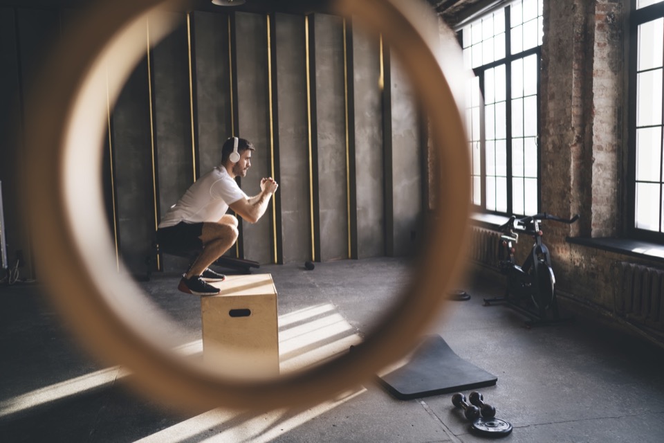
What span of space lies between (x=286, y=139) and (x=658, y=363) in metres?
5.02

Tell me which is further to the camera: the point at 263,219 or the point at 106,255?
the point at 263,219

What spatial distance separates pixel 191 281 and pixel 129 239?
158 inches

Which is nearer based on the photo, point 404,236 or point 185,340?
point 185,340

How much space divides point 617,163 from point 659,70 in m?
0.79

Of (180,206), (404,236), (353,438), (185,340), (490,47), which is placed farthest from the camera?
(404,236)

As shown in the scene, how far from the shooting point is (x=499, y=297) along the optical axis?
531 cm

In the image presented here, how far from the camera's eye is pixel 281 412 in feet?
9.79

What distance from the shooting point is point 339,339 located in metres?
4.25

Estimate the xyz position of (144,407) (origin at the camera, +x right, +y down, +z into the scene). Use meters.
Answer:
(-1.02, 1.01, 3.12)

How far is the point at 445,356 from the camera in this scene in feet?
12.2

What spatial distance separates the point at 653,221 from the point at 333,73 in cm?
438

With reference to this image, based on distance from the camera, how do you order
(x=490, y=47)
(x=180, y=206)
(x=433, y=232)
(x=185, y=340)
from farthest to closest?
(x=490, y=47) > (x=185, y=340) > (x=180, y=206) > (x=433, y=232)

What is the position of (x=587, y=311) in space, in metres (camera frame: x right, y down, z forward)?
(2.09, 0.74, 4.68)

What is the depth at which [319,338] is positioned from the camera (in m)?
4.28

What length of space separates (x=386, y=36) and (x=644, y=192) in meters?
4.05

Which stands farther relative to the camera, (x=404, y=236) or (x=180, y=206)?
(x=404, y=236)

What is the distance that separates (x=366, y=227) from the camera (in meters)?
7.72

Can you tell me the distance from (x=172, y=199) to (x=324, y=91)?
2.38 m

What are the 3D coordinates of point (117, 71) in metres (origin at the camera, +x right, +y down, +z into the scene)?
(-2.20, -1.54, 5.89)

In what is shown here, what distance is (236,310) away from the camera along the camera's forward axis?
3.33 meters

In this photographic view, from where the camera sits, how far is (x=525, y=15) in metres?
5.80

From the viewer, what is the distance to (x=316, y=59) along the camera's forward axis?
7.39 m
